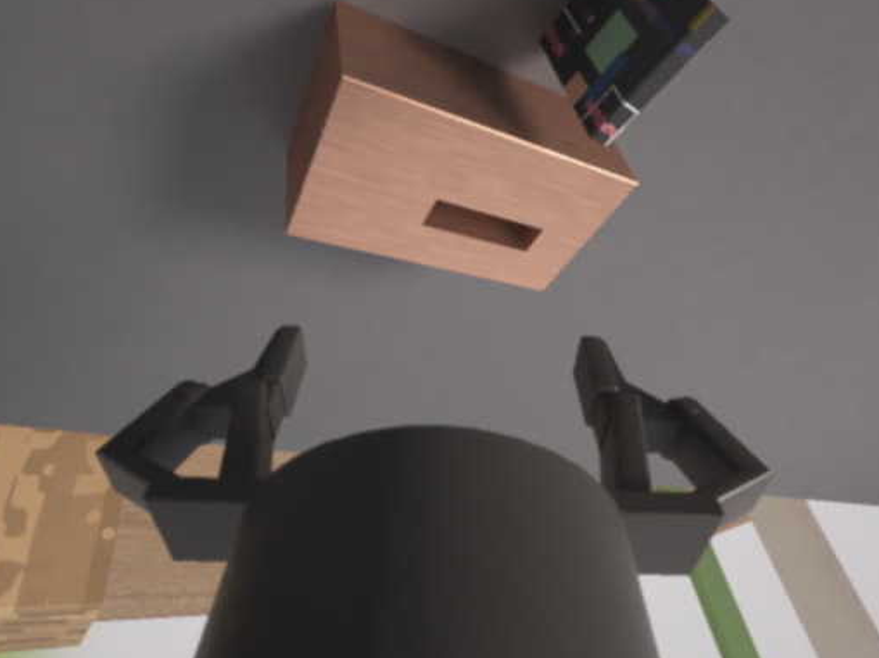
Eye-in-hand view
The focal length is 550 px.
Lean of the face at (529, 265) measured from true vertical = 90°
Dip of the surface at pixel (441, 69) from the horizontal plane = 90°
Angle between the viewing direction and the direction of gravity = 55°
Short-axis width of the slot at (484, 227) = 15 millimeters
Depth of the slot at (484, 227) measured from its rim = 20 millimeters
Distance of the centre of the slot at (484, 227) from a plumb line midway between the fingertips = 43 millimeters
